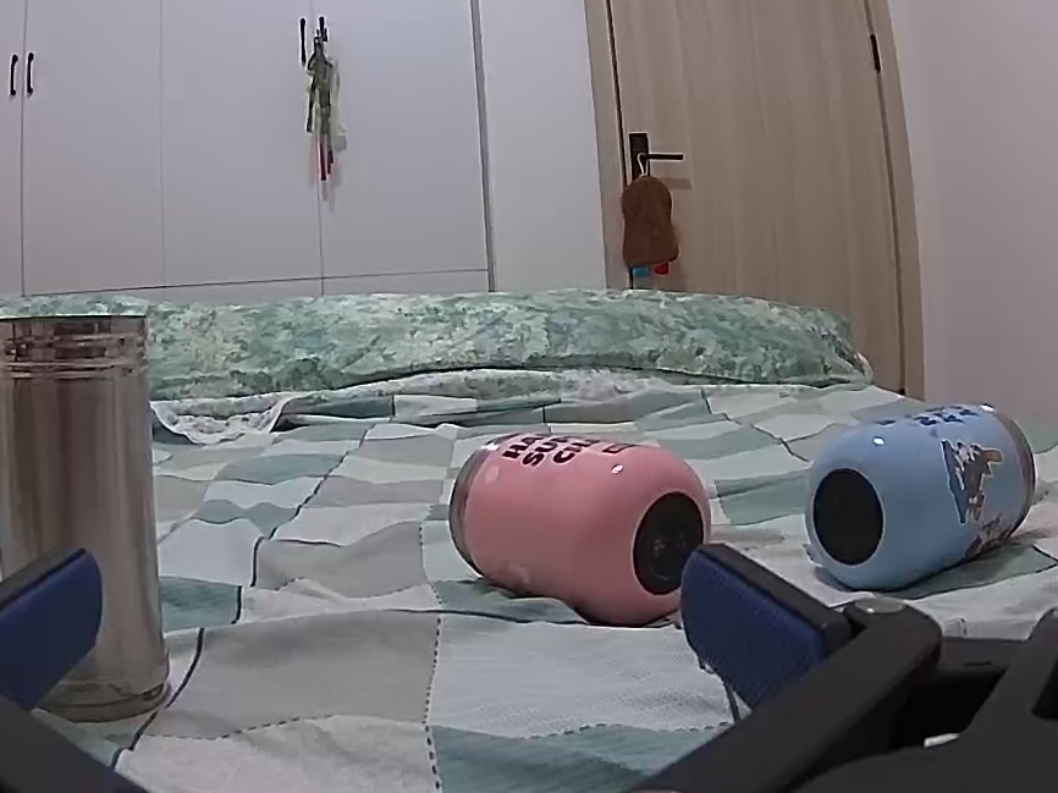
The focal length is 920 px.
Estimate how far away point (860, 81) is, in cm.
234.0
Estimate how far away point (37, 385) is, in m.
0.302
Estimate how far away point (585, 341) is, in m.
1.169
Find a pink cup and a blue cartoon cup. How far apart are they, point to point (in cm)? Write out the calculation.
Pink cup: at (598, 524), depth ≈ 37.6 cm
Blue cartoon cup: at (910, 496), depth ≈ 36.6 cm
Gap across the image ≈ 15.0 cm
Depth gap = 37.6 − 36.6 = 1.0 cm
Total distance = √(gap across the image² + depth gap²) = √(15.0² + 1.0²) = 15.0 cm
